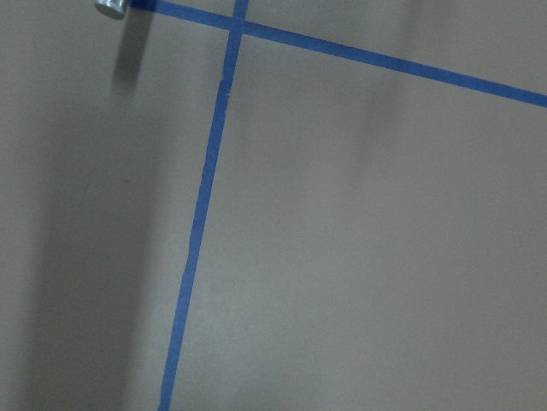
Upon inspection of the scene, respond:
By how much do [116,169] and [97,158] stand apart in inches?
0.66

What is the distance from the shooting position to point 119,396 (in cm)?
33.2

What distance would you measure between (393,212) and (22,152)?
1.001 feet

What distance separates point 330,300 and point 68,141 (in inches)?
9.88

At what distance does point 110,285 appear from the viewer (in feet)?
1.060

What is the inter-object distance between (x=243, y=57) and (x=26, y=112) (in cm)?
17.3

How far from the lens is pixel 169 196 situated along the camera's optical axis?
0.322 m

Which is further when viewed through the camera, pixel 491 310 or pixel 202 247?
pixel 491 310

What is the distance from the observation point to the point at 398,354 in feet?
1.170

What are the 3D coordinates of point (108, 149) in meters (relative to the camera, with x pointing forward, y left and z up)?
(0.313, 0.131, 0.043)

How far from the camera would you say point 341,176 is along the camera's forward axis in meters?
0.336

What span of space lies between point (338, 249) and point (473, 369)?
0.573ft

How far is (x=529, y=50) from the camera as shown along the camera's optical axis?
0.344 m

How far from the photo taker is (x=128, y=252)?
32.2cm

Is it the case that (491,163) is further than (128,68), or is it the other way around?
(491,163)

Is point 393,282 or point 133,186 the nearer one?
point 133,186

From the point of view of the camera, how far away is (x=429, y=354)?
0.360 m

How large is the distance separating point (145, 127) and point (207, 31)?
90 millimetres

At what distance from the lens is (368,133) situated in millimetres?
335

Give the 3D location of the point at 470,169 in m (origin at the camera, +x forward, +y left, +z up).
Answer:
(0.348, -0.172, 0.031)

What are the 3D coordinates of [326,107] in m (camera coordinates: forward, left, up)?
(0.329, -0.044, 0.080)
